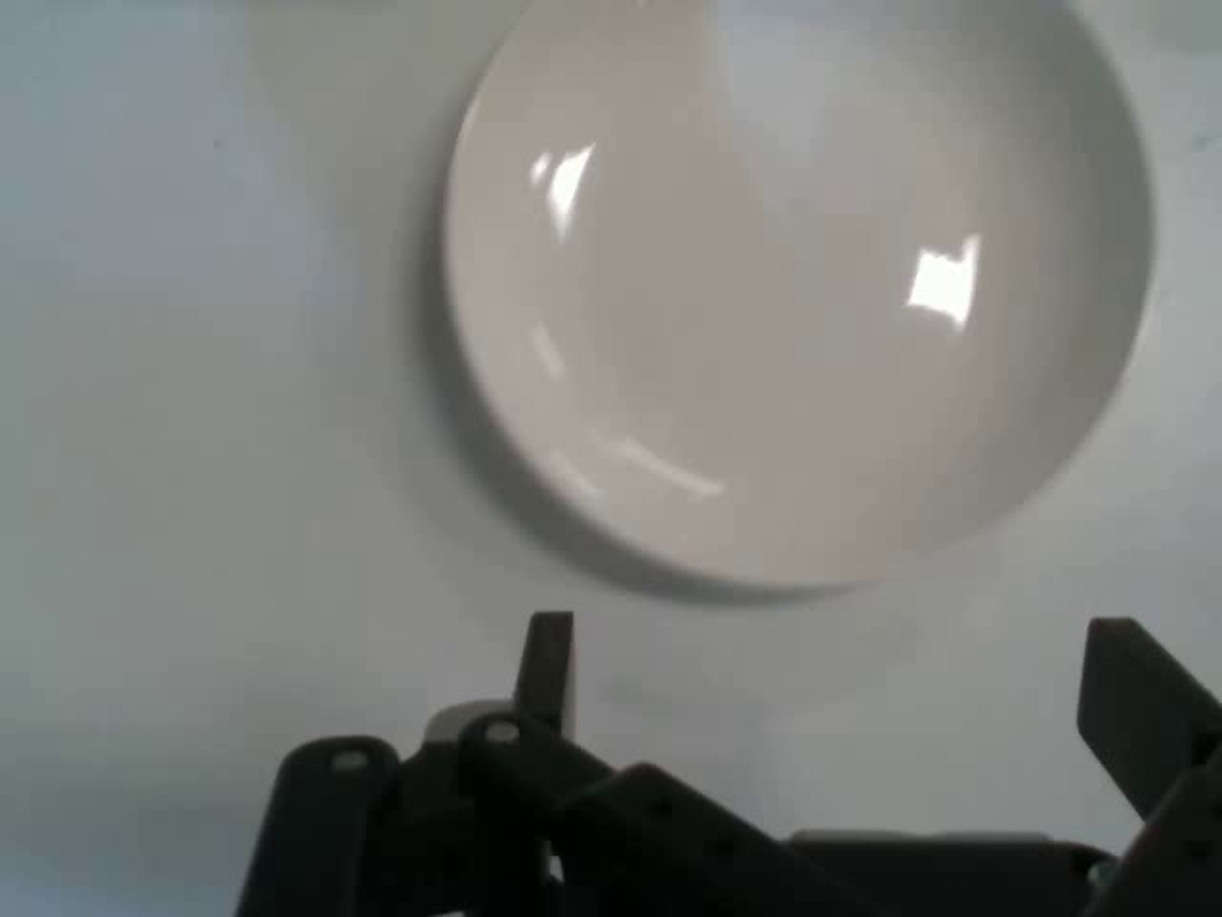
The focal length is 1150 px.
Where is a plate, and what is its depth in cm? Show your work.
Pixel: (802, 287)
Edge pixels: (424, 301), (1144, 301)
Span in pixels = 1144 - 424 = 720 px
Real span ≈ 18.7 cm
Distance from the camera = focal length × real span / span in pixels = 1150 × 18.7 / 720 = 29.9 cm
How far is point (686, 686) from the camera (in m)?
0.31
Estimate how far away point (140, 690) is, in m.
0.31
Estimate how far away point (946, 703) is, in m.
0.31
